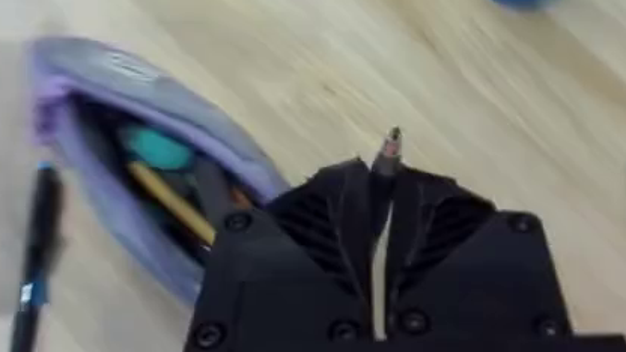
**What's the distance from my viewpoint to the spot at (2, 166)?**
approx. 404 millimetres

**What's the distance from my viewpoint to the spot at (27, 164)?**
approx. 403 millimetres

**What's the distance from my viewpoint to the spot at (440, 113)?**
approx. 404 millimetres

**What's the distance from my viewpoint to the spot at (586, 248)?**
approx. 380 millimetres

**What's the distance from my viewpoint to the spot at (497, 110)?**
approx. 404 millimetres

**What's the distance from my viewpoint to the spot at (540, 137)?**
approx. 398 millimetres

